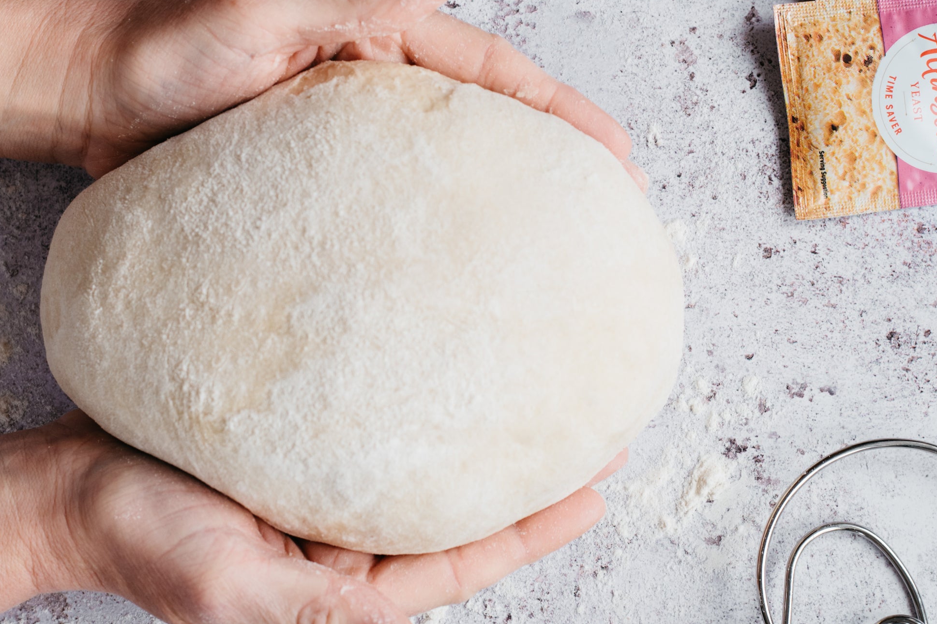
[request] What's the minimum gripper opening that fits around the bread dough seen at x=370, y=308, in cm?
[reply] 15.2 cm.
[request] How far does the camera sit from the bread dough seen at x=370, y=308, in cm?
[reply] 29.9 cm.
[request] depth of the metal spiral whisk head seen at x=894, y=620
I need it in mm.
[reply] 365 mm.
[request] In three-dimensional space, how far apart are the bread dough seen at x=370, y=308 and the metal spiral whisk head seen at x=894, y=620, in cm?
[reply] 18.3 cm.
